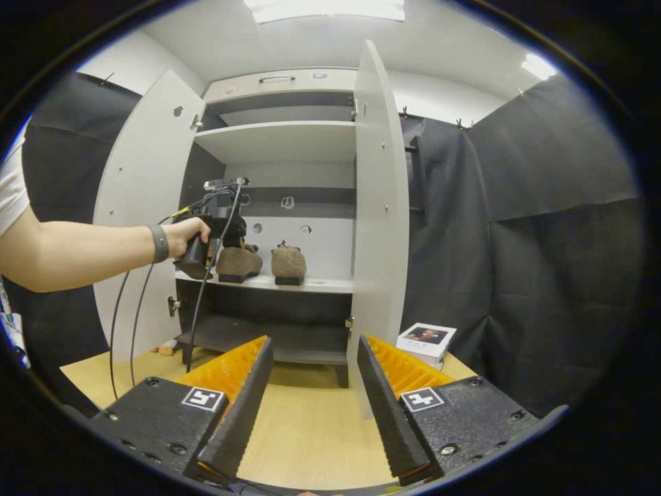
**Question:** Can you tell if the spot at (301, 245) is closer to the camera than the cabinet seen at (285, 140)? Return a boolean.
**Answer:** false

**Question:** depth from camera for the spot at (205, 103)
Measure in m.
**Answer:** 0.461

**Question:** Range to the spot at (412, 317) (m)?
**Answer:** 1.027

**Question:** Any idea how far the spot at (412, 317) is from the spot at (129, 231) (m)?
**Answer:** 1.158

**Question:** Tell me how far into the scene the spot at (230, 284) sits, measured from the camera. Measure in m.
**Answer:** 0.436

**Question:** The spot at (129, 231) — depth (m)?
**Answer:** 0.194

